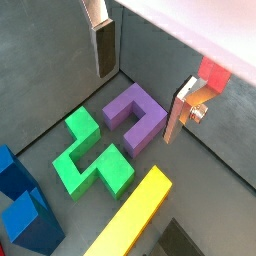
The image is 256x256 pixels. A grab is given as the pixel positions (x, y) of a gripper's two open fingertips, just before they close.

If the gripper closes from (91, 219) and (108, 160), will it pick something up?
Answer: No

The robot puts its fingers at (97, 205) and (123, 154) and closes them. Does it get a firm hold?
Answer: No

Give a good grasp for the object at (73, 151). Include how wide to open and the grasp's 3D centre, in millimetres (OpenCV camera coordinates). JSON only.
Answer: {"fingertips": [[98, 195], [112, 142]], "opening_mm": 86, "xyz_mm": [-36, 55, 300]}

